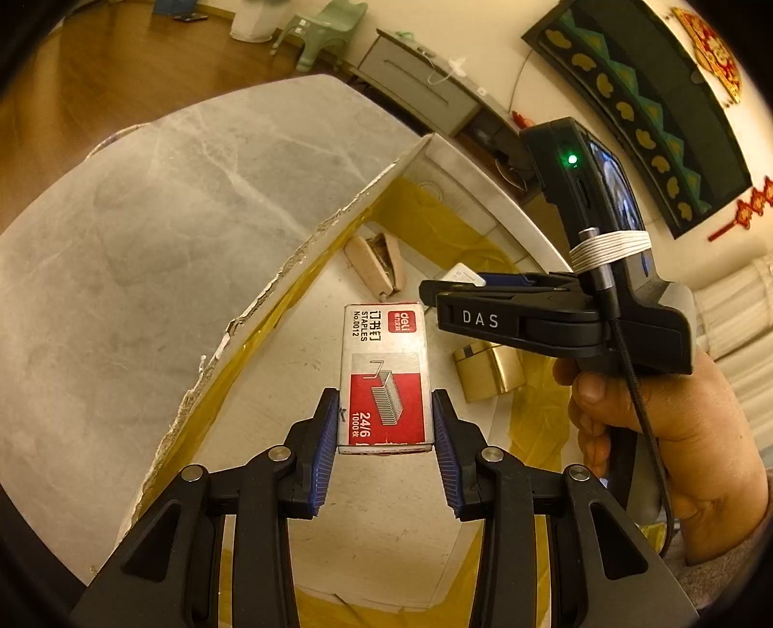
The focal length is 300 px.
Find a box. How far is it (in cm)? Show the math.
Position in the image: (385, 371)
Edge pixels: (341, 380), (429, 377)
Size in pixels = √((429 − 341)² + (380 − 377)²) = 88 px
True size ≈ 3.5 cm
Depth = focal length × true size ÷ size in pixels = 300 × 3.5 ÷ 88 = 11.9 cm
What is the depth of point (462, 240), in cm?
25.0
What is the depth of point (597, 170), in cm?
7.7
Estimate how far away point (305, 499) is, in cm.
6.5
